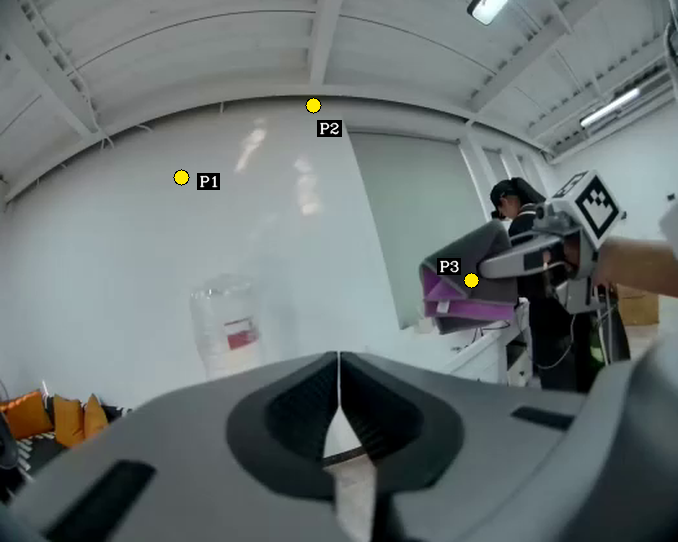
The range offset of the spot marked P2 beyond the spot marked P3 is 109.7 centimetres.
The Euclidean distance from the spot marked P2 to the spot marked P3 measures 181.1 centimetres.
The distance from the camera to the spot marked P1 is 101.1 centimetres.
